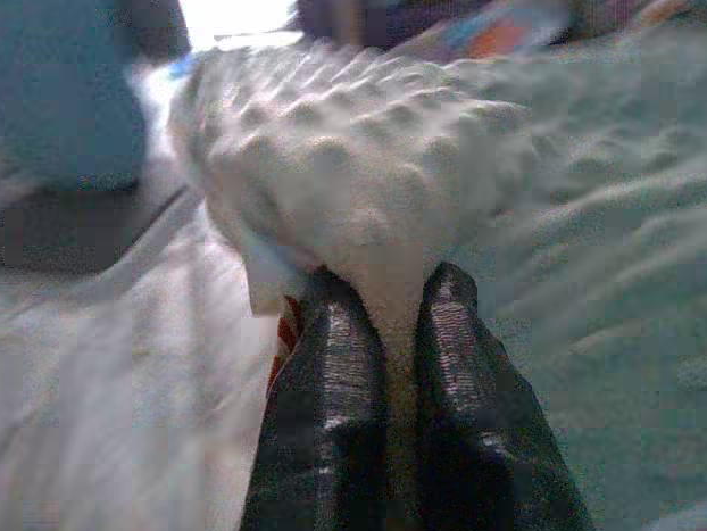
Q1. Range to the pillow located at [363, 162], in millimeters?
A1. Around 93 millimeters

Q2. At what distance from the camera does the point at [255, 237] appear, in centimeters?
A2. Around 10.0 centimeters

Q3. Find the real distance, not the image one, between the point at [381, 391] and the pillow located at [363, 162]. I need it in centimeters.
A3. Around 4.8 centimeters

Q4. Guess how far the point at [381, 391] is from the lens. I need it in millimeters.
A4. Around 65 millimeters

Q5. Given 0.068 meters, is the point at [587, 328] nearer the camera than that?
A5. No

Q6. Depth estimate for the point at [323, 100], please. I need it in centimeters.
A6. Around 12.7 centimeters

